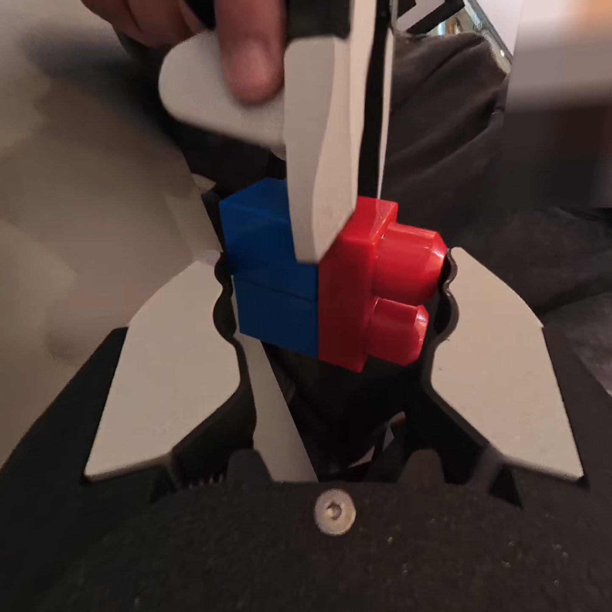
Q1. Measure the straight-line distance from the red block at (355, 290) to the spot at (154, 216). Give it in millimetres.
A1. 214 mm

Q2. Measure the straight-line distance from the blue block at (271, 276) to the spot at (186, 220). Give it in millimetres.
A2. 210 mm

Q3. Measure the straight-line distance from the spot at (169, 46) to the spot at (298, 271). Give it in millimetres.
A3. 101 mm

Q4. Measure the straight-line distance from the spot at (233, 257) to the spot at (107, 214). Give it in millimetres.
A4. 149 mm

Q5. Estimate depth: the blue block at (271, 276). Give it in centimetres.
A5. 12.5 cm

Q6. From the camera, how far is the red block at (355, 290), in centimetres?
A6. 11.3 cm

